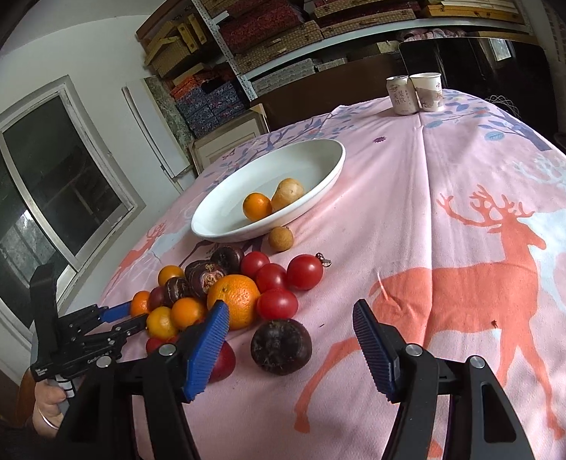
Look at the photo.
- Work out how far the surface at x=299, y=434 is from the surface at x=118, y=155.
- 1.620 metres
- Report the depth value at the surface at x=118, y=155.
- 1.171 metres
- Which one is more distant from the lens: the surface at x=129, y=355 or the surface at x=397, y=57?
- the surface at x=397, y=57
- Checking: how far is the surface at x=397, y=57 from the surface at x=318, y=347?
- 1.323 metres
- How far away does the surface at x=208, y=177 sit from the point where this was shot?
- 0.672 metres
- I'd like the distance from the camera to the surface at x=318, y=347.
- 0.144 metres
